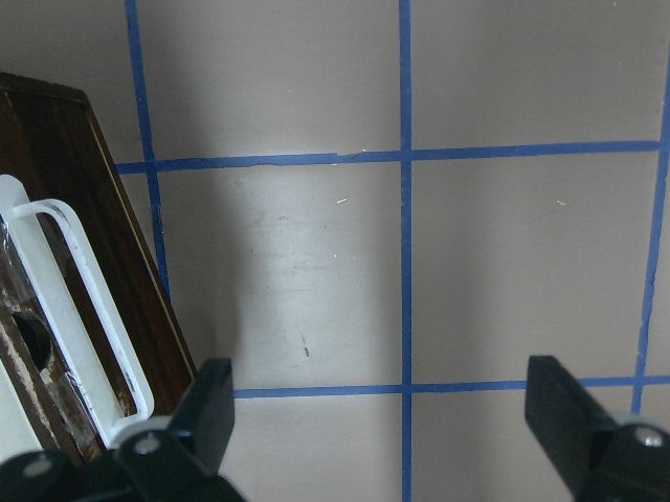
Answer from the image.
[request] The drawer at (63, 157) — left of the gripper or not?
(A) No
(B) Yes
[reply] B
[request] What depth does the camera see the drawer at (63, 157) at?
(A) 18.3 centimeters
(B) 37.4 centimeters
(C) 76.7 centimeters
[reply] B
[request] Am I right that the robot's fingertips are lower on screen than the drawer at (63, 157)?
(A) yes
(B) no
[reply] A
